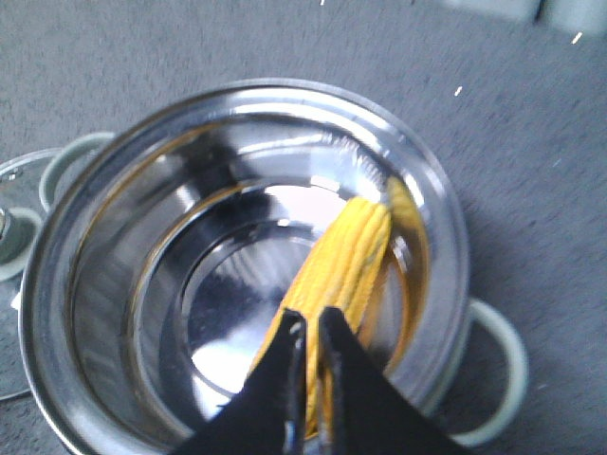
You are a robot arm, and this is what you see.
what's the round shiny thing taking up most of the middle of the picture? it's a silver metal pot with handles on its sides.
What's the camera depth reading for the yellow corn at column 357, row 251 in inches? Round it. The depth is 11 in.
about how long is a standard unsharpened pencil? about 19 cm
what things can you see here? a metal pot, a yellow corn cob, part of a lid, a dark gripper
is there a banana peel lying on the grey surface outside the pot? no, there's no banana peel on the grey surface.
